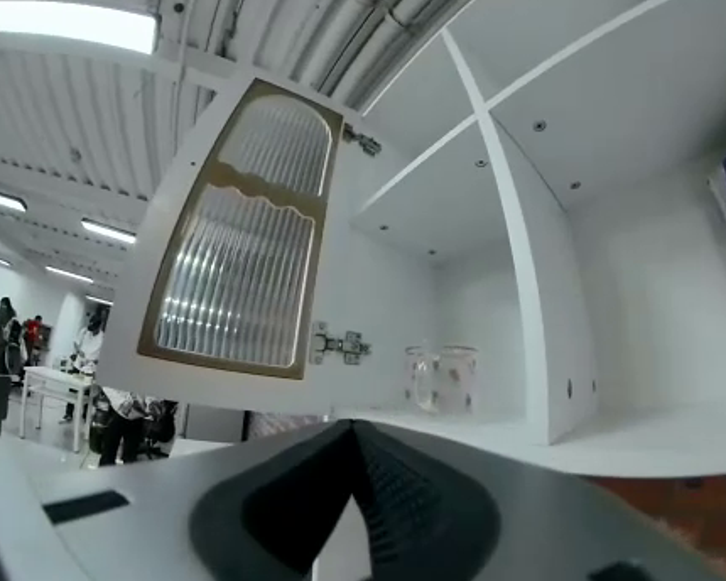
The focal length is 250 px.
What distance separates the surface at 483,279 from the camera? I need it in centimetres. 46.4 centimetres
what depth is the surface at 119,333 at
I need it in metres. 0.224 metres
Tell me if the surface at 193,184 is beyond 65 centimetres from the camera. no
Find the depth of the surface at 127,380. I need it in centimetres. 21.6 centimetres
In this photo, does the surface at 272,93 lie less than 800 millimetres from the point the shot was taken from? yes
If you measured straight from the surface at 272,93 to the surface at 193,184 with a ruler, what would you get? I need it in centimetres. 29.1 centimetres
